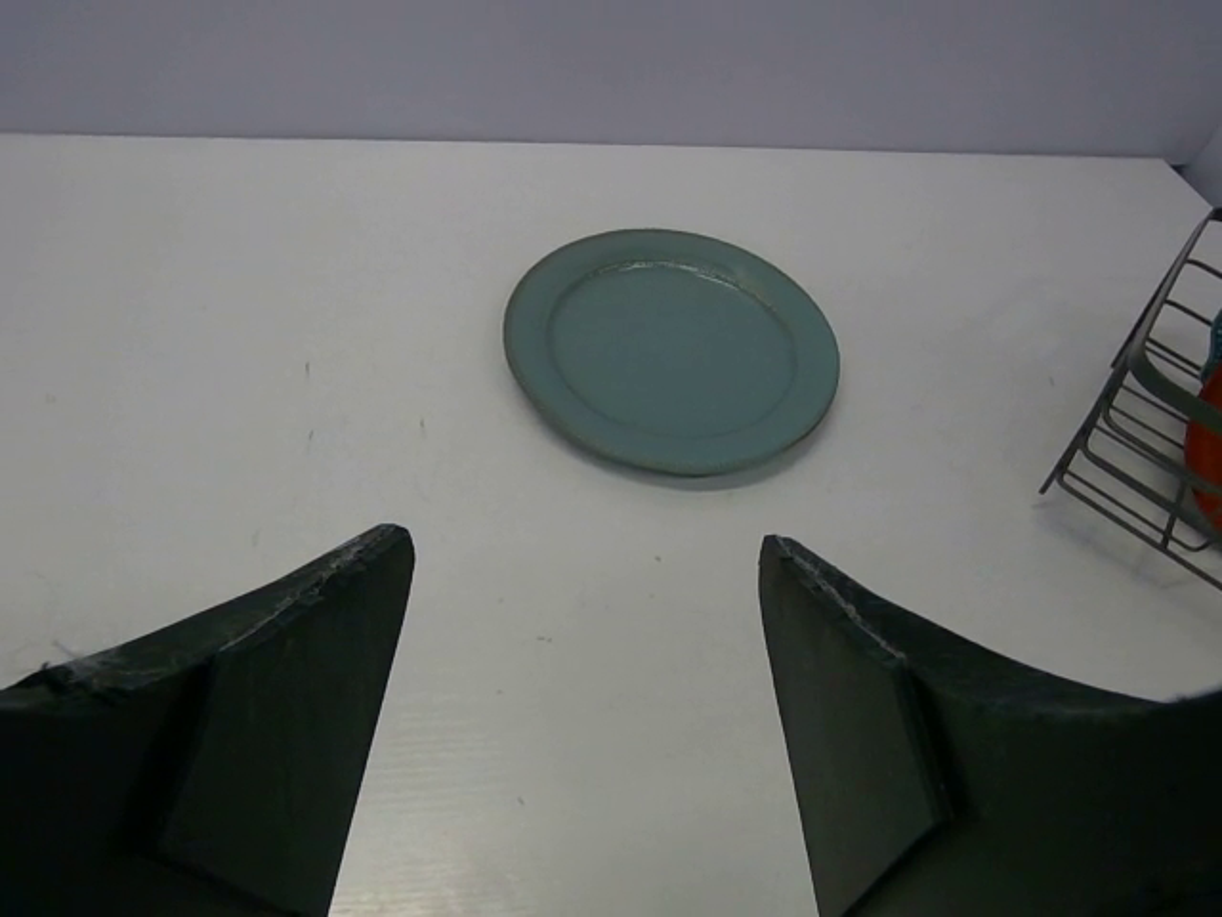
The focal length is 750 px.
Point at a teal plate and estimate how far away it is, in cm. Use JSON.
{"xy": [659, 344], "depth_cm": 49.5}
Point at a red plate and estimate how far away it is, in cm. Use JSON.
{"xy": [1203, 459], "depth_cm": 43.3}
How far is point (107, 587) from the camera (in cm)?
36.5
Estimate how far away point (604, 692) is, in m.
0.360
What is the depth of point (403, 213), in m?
0.563
